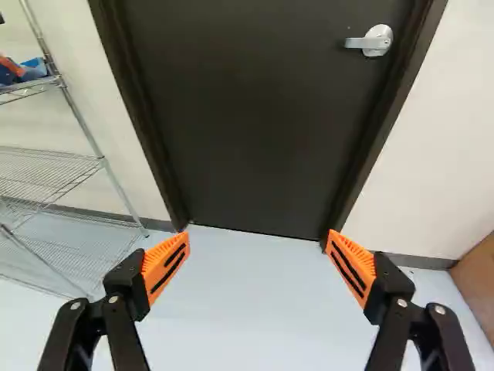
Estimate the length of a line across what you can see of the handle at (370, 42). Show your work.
True size ≈ 7.5 cm
Edge pixels: (366, 32), (376, 57)
Size in the image = sqrt((376 - 366)^2 + (57 - 32)^2) = 27 px
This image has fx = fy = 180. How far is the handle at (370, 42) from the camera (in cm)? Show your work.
Distance from the camera = focal length * true size / size in the image = 180 * 7.5 / 27 = 50.0 cm
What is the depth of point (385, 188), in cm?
76.3
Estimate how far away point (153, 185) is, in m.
0.93
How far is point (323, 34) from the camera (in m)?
0.55
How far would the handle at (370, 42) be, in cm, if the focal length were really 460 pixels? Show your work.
Distance from the camera = focal length * true size / size in the image = 460 * 7.5 / 27 = 127.8 cm
